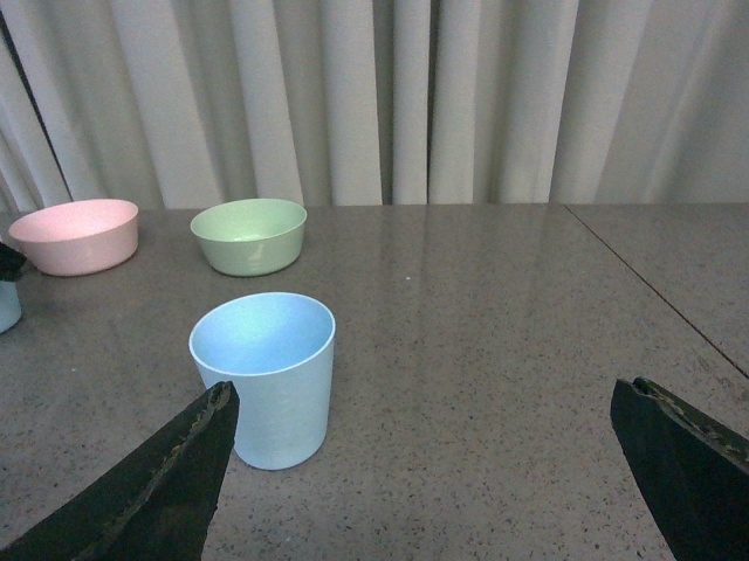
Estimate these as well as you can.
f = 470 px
| the blue cup at (266, 341) distance along gripper axis | 15.7 centimeters |
| lateral move to align with the blue cup at (266, 341) | Left by 7.6 centimeters |
